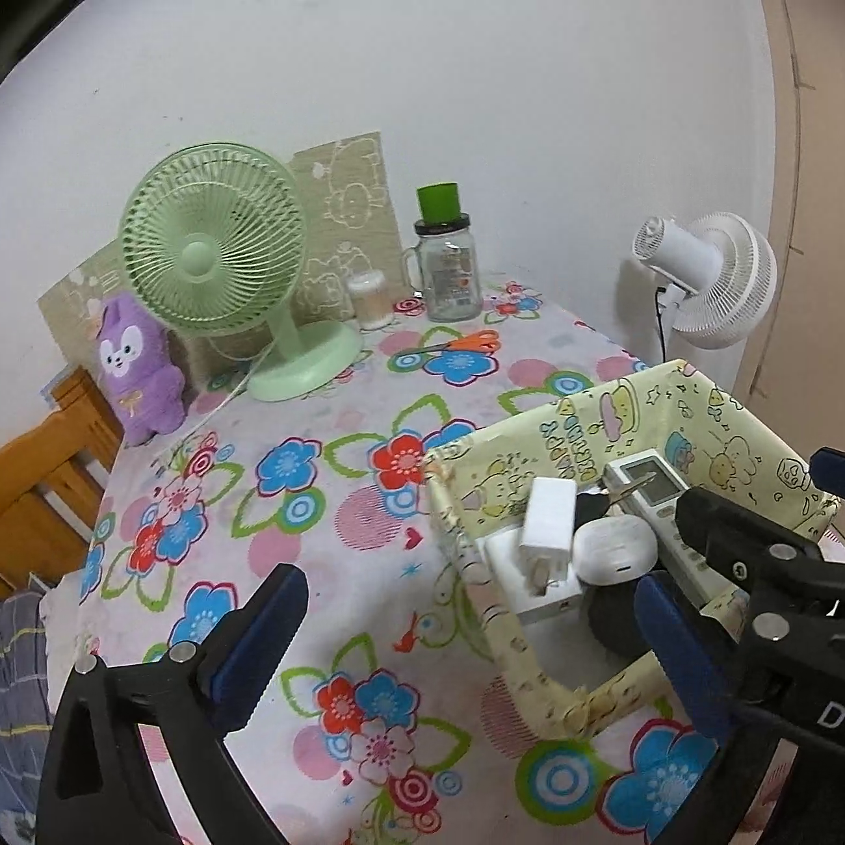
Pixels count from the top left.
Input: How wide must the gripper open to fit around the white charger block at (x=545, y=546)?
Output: 2.6 centimetres
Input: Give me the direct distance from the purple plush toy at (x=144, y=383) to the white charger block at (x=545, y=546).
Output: 54.0 centimetres
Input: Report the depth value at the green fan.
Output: 26.1 centimetres
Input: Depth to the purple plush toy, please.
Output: 40.3 centimetres
